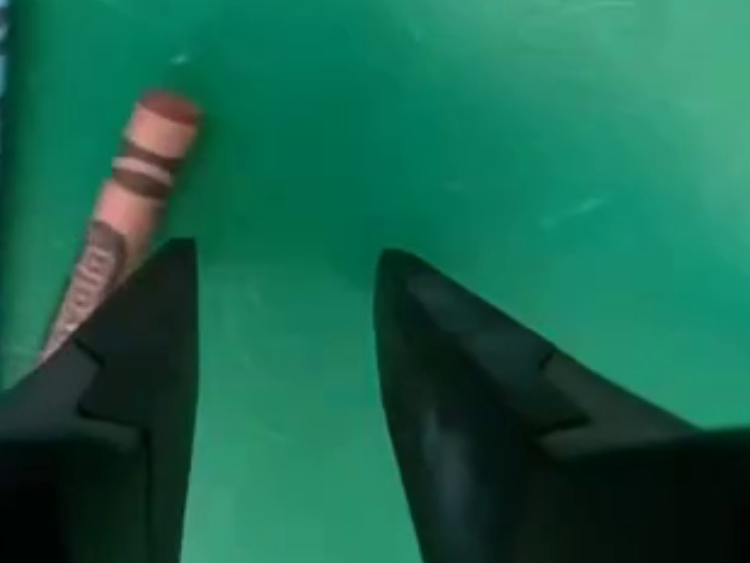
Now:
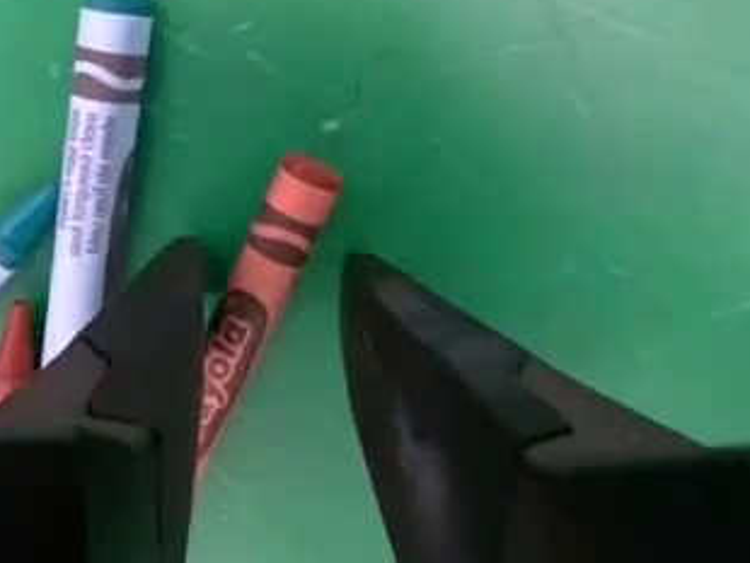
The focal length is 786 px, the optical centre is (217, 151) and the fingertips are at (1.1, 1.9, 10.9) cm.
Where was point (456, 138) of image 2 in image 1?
[301, 67]
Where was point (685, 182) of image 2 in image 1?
[515, 97]
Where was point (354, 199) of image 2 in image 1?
[211, 131]
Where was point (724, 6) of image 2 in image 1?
out of view
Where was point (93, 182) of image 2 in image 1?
out of view
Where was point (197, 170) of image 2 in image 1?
[55, 111]
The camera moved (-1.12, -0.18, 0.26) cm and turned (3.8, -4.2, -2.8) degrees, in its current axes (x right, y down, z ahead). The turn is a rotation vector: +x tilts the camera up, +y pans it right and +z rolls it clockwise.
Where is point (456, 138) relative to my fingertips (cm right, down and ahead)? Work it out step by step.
Match in image 1: (301, 67)
Lens distortion: small
With the camera's turn undone = (301, 67) rotated by (-3.8, 4.2, 2.8) degrees = (362, 124)
Parallax in x = 362 - 456 = -94 px
Pixels from centre = 362 - 217 = 145 px
Depth = (focal length · move right - pixels from centre · move ahead) / parallax = (786 · (-1.12) - 145 · 0.26) / (-94) = (-880.32 - 37.7) / (-94) = -918.02 / (-94) = 9.8 cm
Right of the camera = (x - centre x) · depth / focal length = (456 - 217) · 9.8 / 786 = 3.0 cm
Down from the camera = (y - centre y) · depth / focal length = (138 - 151) · 9.8 / 786 = -0.2 cm
From the fingertips = (right, down, depth) - fingertips = (3.0, -0.2, 9.8) - (1.1, 1.9, 10.9) = (1.9, -2.1, -1.1) cm
If I closed now, would that point be between the fingertips? no
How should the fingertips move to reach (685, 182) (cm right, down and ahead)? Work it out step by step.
Match in image 1: (515, 97)
Lens distortion: small
With the camera's turn undone = (515, 97) rotated by (-3.8, 4.2, 2.8) degrees = (583, 165)
Parallax in x = 583 - 685 = -102 px
Pixels from centre = 583 - 217 = 366 px
Depth = (focal length · move right - pixels from centre · move ahead) / parallax = (786 · (-1.12) - 366 · 0.26) / (-102) = (-880.32 - 95.16) / (-102) = -975.48 / (-102) = 9.6 cm
Right of the camera = (x - centre x) · depth / focal length = (685 - 217) · 9.6 / 786 = 5.7 cm
Down from the camera = (y - centre y) · depth / focal length = (182 - 151) · 9.6 / 786 = 0.4 cm
From the fingertips = (right, down, depth) - fingertips = (5.7, 0.4, 9.6) - (1.1, 1.9, 10.9) = (4.6, -1.5, -1.3) cm
If I closed now, would that point be between the fingertips? no
